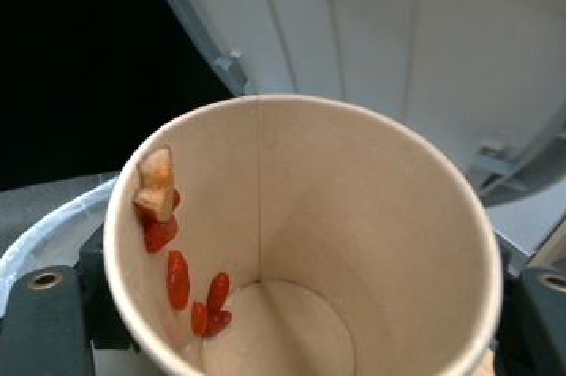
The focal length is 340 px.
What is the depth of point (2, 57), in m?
0.64
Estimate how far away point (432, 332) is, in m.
0.08
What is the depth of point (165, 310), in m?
0.09
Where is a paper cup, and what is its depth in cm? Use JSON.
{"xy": [305, 234], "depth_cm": 14.7}
